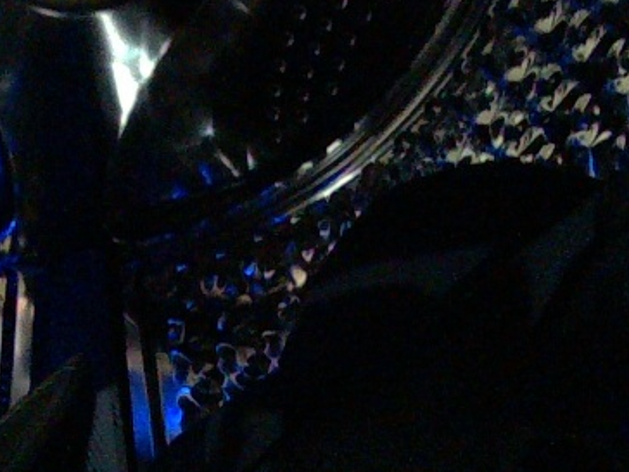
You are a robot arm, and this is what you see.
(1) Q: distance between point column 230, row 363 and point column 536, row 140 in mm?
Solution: 215
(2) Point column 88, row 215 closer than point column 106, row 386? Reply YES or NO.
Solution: NO.
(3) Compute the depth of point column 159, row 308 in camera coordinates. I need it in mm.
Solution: 457
